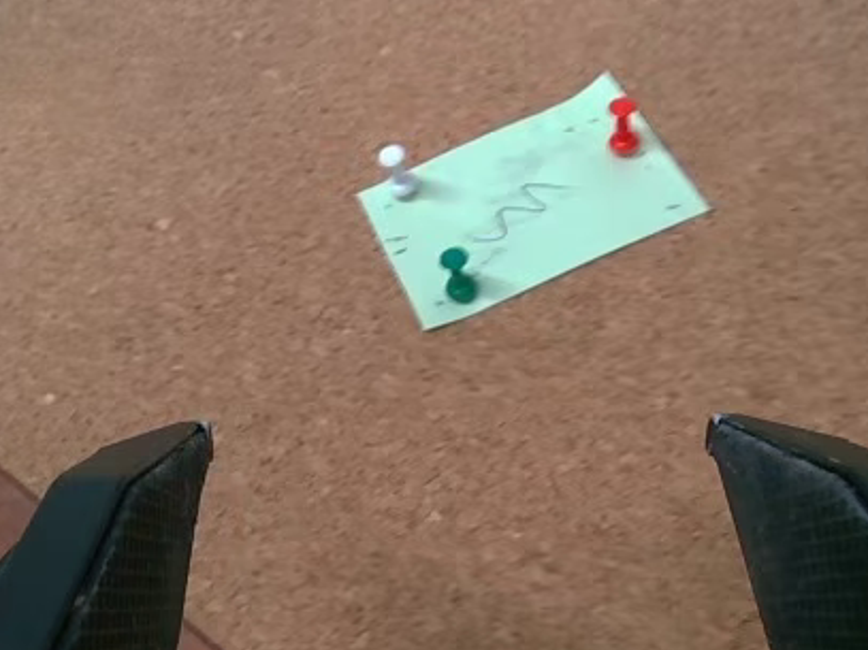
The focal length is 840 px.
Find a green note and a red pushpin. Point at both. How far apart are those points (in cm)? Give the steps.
Green note: at (538, 199), depth ≈ 21.5 cm
Red pushpin: at (623, 141), depth ≈ 21.5 cm
Difference in the image plane ≈ 2.7 cm
Depth difference = 21.5 − 21.5 = 0.0 cm
Distance = √(difference in the image plane² + depth difference²) = √(2.7² + 0.0²) = 2.7 cm
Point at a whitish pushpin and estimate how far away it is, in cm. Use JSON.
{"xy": [404, 184], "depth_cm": 22.2}
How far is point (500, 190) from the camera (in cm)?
21.9
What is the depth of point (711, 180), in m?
0.207
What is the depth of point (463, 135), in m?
0.231
